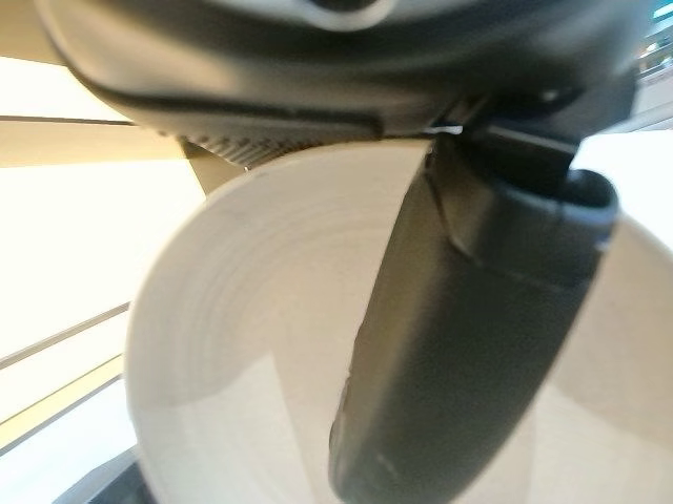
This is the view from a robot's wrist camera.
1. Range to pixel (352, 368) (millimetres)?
Roughly 80 mm from the viewpoint.
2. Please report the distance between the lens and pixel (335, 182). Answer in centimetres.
Estimated at 9.8 cm.
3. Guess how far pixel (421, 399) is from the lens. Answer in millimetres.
68 mm.
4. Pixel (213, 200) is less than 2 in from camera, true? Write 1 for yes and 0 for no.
0
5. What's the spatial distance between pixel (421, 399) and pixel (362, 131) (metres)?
Somewhere around 0.055 m.
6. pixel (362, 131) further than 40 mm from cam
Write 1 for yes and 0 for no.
1
